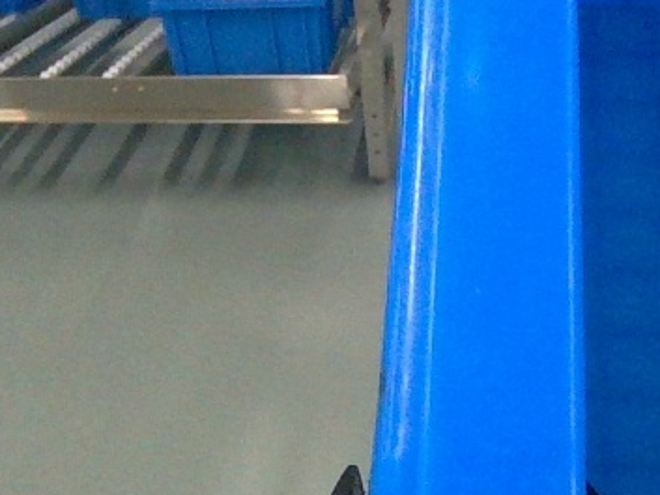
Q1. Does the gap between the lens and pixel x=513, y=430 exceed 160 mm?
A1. No.

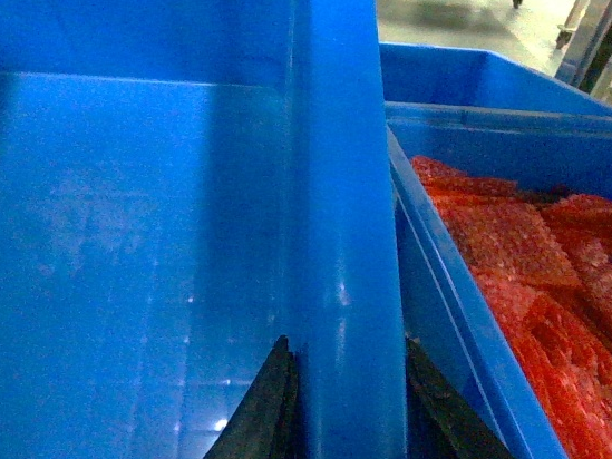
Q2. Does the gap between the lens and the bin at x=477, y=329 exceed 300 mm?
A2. No.

